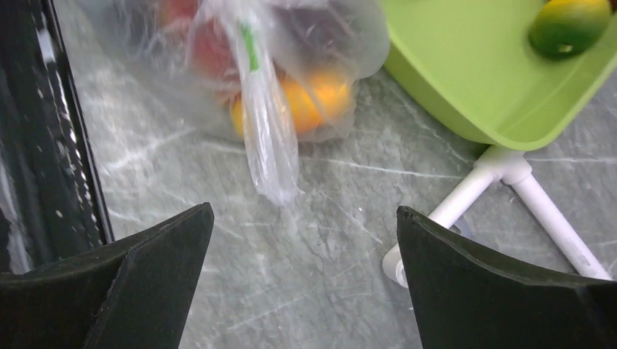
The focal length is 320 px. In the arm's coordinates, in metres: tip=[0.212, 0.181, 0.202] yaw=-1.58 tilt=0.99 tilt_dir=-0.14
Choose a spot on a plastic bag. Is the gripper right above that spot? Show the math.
Plastic bag: at (264, 58)
Going straight down, the gripper lands at: (276, 208)
Error right in the picture: about -0.018 m
Error up in the picture: about 0.102 m
Picture right, in the arm's axes = (cos(yaw), sin(yaw)) = (cos(-1.58), sin(-1.58)) = (-0.009, -1.000)
Picture up, in the arm's axes = (-sin(yaw), cos(yaw)) = (1.000, -0.009)
Move = error right * picture right + error up * picture up = -0.018 * (-0.009, -1.000) + 0.102 * (1.000, -0.009) = (0.102, 0.017) m
Goal = tip + move = (0.212, 0.181) + (0.102, 0.017) = (0.314, 0.198) m
Length of the move = sqrt(0.102^2 + 0.017^2) = 0.103 m
Lined up (within 0.02 m)? 0.103 >= 0.02, so no
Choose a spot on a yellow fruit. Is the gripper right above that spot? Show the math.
Yellow fruit: at (330, 87)
Going straight down, the gripper lands at: (276, 208)
Error right in the picture: about 0.039 m
Error up in the picture: about 0.104 m
Picture right, in the arm's axes = (cos(yaw), sin(yaw)) = (cos(-1.58), sin(-1.58)) = (-0.009, -1.000)
Picture up, in the arm's axes = (-sin(yaw), cos(yaw)) = (1.000, -0.009)
Move = error right * picture right + error up * picture up = 0.039 * (-0.009, -1.000) + 0.104 * (1.000, -0.009) = (0.104, -0.040) m
Goal = tip + move = (0.212, 0.181) + (0.104, -0.040) = (0.316, 0.141) m
Length of the move = sqrt(0.104^2 + (-0.040)^2) = 0.111 m
Lined up (within 0.02 m)? 0.111 >= 0.02, so no
